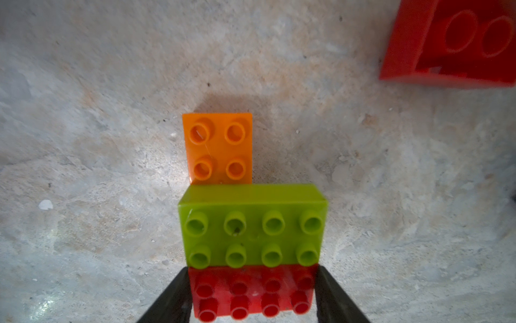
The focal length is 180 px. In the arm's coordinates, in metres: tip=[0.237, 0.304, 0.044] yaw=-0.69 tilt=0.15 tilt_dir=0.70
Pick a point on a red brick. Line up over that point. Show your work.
Red brick: pixel (251, 299)
Spot straight below the gripper: (251, 274)
Gap right in the picture ≈ 0.000 m
Gap up in the picture ≈ -0.006 m
Picture right, in the arm's axes = (cos(yaw), sin(yaw)) = (cos(-0.69), sin(-0.69)) = (0.771, -0.637)
Picture up, in the arm's axes = (-sin(yaw), cos(yaw)) = (0.637, 0.771)
Move = gap right × picture right + gap up × picture up = 0.000 × (0.771, -0.637) + (-0.006) × (0.637, 0.771) = (-0.004, -0.005) m
Target = tip + move = (0.237, 0.304) + (-0.004, -0.005) = (0.233, 0.299) m
Length of the move = √((-0.004)² + (-0.005)²) = 0.006 m
Lined up before the move (within 0.02 m)? 0.006 < 0.02, so yes
